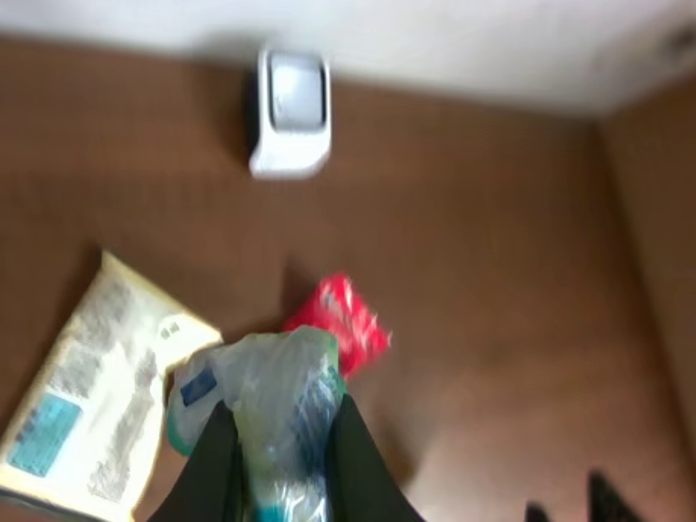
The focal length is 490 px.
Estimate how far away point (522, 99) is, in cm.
84.6
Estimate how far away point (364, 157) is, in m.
0.660
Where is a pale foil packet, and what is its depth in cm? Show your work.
Location: (72, 463)
Edge pixels: (41, 370), (159, 439)
Apparent span = sqrt((159 - 41)^2 + (439 - 370)^2) = 137 px
Real span ≈ 11.8 cm
Distance from the camera = focal length * real span / apparent span = 490 * 11.8 / 137 = 42.2 cm
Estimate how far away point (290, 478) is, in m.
0.082
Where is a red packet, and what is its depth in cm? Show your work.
Location: (335, 310)
Edge pixels: (310, 298), (377, 355)
Apparent span = sqrt((377 - 310)^2 + (355 - 298)^2) = 88 px
Real span ≈ 10.2 cm
Distance from the camera = focal length * real span / apparent span = 490 * 10.2 / 88 = 56.8 cm
